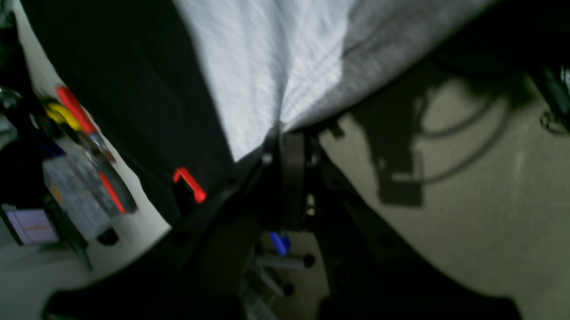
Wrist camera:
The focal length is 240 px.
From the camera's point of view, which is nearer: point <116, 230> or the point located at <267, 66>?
The point located at <267, 66>.
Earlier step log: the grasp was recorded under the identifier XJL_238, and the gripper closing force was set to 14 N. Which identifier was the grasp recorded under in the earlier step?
The grasp was recorded under the identifier XJL_238.
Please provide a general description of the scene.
A dark gripper at the bottom of the view is holding a pale grey and white cloth, which extends toward the top of the image. Beneath it are a black surface and a dull brownish-grey floor with shadows on it. Several blurred items, some with red or yellow parts, are visible on the left.
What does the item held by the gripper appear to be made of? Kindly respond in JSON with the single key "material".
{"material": "fabric"}
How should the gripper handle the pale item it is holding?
Grip gently and avoid snagging it.
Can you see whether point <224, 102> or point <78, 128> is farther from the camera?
Point <78, 128>.
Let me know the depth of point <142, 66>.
10.0 inches.
